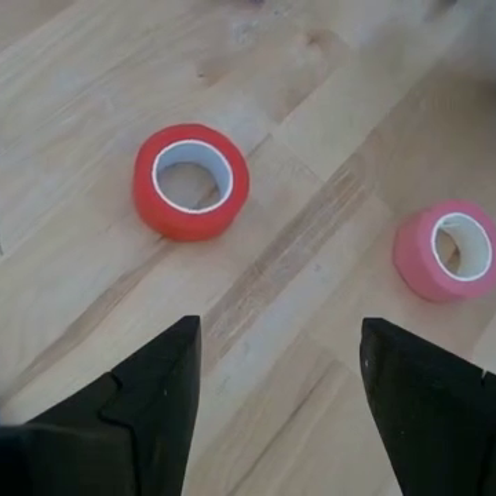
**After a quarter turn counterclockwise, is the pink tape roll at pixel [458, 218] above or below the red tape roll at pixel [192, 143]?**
above

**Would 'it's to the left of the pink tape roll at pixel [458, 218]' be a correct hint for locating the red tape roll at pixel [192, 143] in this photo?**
yes

